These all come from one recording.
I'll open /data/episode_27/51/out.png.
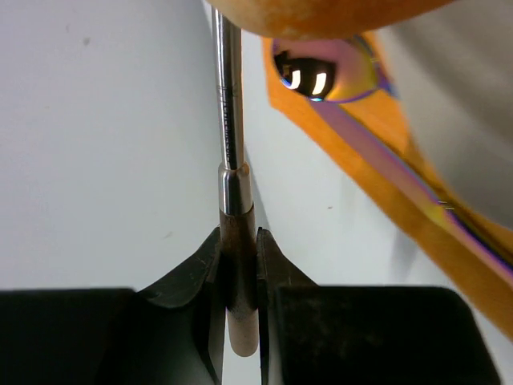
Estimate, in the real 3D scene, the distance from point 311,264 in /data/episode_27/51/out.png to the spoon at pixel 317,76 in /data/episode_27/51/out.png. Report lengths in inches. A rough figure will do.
13 inches.

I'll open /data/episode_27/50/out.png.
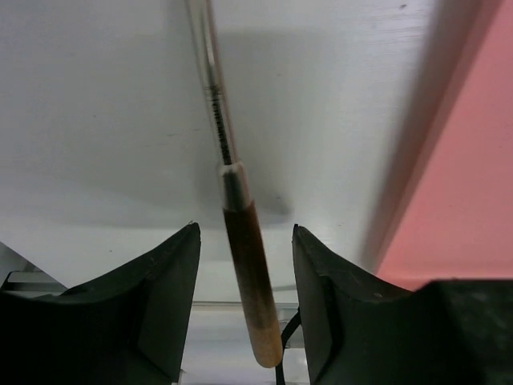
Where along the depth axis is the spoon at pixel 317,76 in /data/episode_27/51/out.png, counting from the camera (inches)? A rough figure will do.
5 inches.

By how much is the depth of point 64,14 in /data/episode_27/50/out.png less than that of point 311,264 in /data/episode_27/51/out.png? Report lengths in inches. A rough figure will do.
14 inches.

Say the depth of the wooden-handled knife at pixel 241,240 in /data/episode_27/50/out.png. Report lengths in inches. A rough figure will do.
4 inches.

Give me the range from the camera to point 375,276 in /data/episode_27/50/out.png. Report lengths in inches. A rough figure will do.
3 inches.

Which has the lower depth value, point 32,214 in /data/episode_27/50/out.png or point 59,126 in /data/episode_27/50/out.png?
Point 59,126 in /data/episode_27/50/out.png.

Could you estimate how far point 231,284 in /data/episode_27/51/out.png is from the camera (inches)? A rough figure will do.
5 inches.

